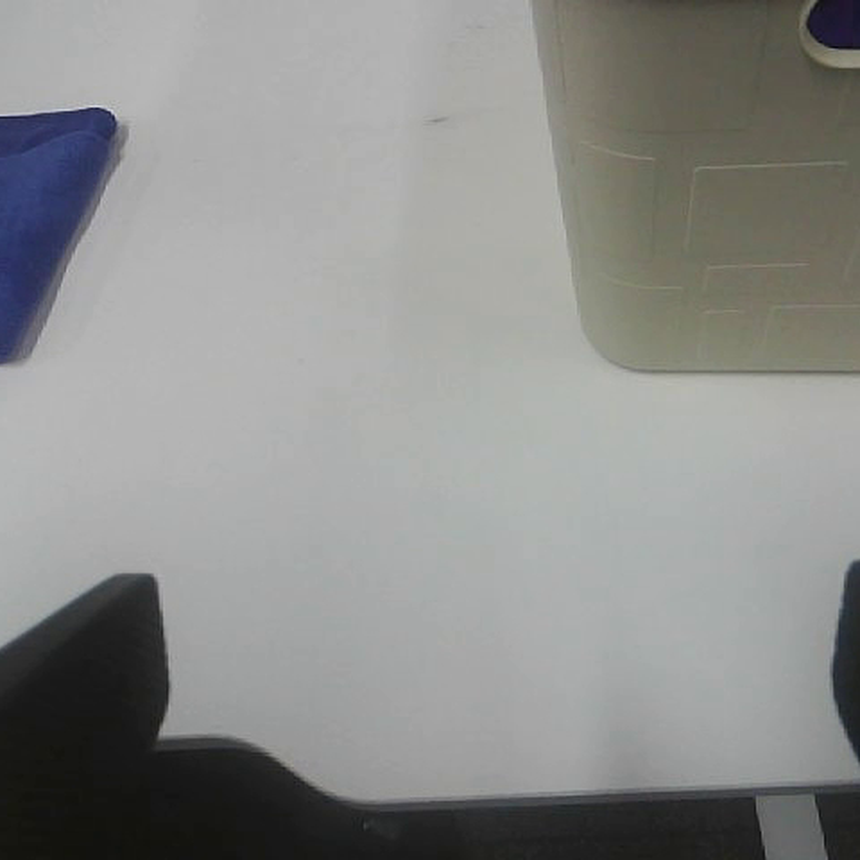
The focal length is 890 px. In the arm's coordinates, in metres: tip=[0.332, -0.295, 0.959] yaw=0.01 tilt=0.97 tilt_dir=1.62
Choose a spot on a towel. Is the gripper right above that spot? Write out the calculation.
Towel: pixel (11, 183)
Spot straight below the gripper: below the picture
Offset right in the picture: about -0.252 m
Offset up in the picture: about 0.314 m
Picture right, in the arm's axes = (cos(yaw), sin(yaw)) = (cos(0.01), sin(0.01)) = (1.000, 0.010)
Picture up, in the arm's axes = (-sin(yaw), cos(yaw)) = (-0.010, 1.000)
Move = offset right * picture right + offset up * picture up = -0.252 * (1.000, 0.010) + 0.314 * (-0.010, 1.000) = (-0.255, 0.311) m
Target = tip + move = (0.332, -0.295) + (-0.255, 0.311) = (0.077, 0.016) m
Distance to move = sqrt((-0.255)^2 + 0.311^2) = 0.402 m
Lined up (within 0.02 m)? 0.402 >= 0.02, so no
